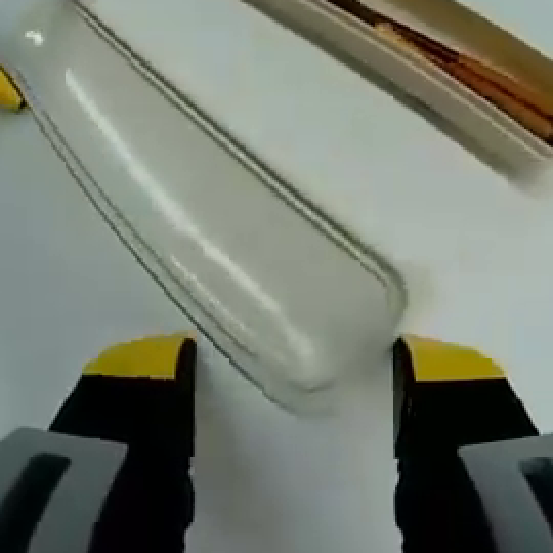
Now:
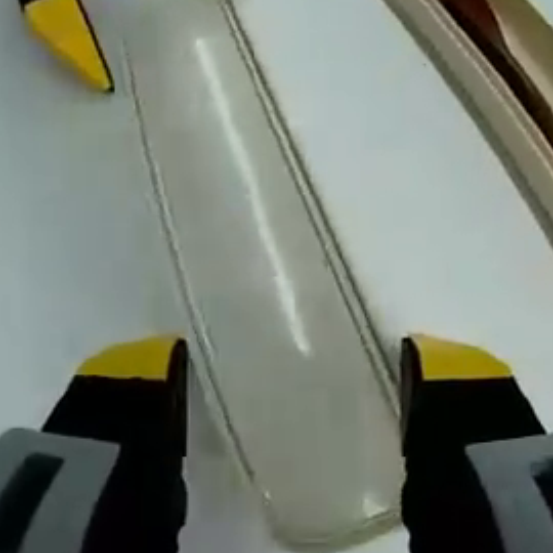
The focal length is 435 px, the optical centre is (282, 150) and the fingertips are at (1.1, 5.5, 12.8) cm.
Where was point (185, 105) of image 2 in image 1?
[84, 100]
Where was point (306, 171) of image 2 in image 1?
[207, 116]
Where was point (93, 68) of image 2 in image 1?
[2, 87]
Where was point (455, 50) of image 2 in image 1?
out of view
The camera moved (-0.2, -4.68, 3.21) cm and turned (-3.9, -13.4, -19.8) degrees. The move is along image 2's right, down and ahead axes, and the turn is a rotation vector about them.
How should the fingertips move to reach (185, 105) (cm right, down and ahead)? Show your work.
Same point in image 1: (84, 100)
Lens distortion: too large to triangulate
Estimated depth ≈ 17.2 cm
Right of the camera = (x − centre x) × depth ÷ focal length = (185 − 282) × 17.2 ÷ 435 = -3.8 cm
Down from the camera = (y − centre y) × depth ÷ focal length = (105 − 150) × 17.2 ÷ 435 = -1.8 cm
Offset = (right, down, depth) − fingertips = (-3.8, -1.8, 17.2) − (1.1, 5.5, 12.8) = (-4.9, -7.3, 4.4) cm
Would closing now pinch that exact spot? no
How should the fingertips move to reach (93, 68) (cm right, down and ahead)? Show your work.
Same point in image 1: (2, 87)
Lens distortion: too large to triangulate
Estimated depth ≈ 16.0 cm
Right of the camera ≈ -7.6 cm
Down from the camera ≈ -3.3 cm
Offset = (right, down, depth) − fingertips = (-7.6, -3.3, 16.0) − (1.1, 5.5, 12.8) = (-8.7, -8.8, 3.2) cm
Would closing now pinch that exact spot? no
